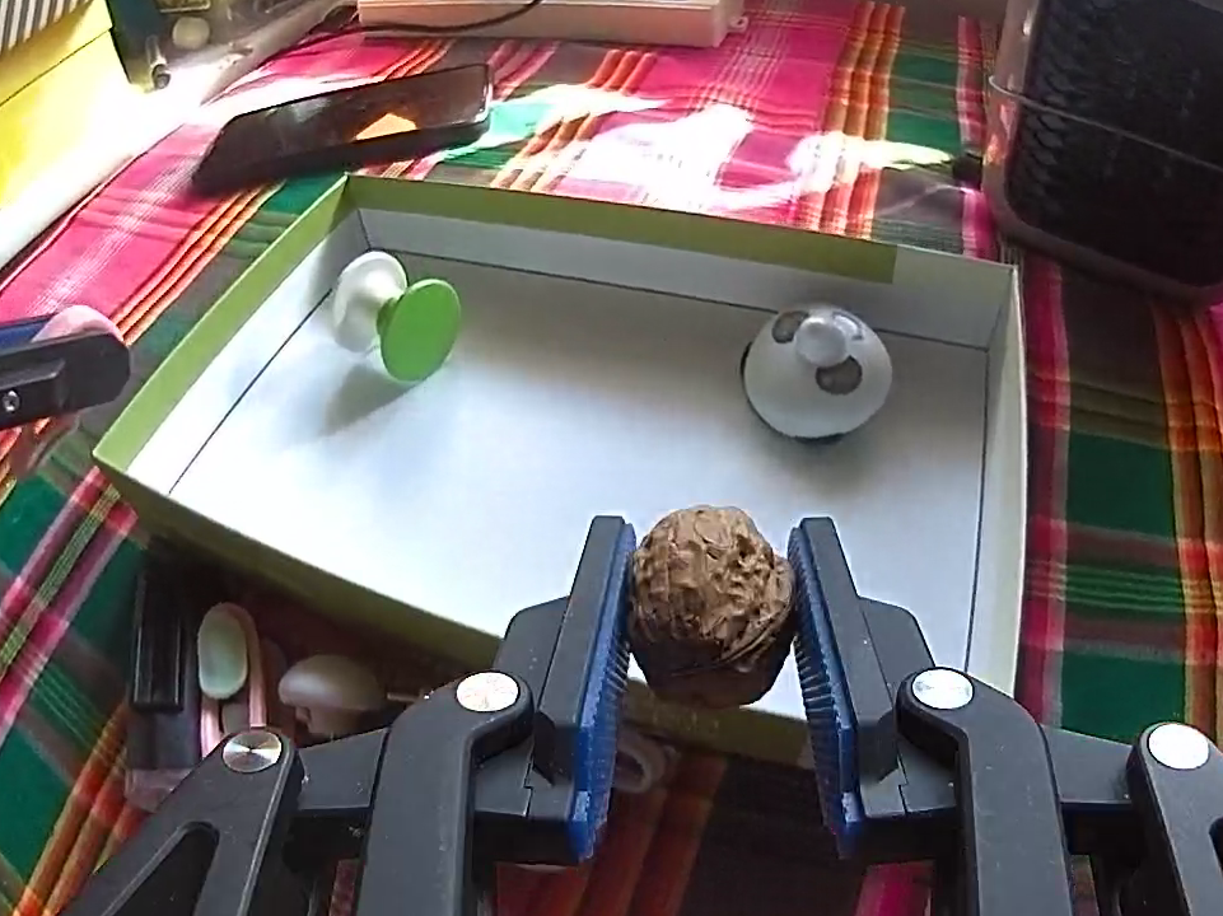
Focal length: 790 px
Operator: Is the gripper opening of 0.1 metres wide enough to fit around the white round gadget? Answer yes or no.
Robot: Yes
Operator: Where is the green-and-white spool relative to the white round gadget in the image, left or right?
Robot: Left
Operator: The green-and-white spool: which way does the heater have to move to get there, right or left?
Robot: Left
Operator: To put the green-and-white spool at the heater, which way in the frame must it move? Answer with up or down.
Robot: Up
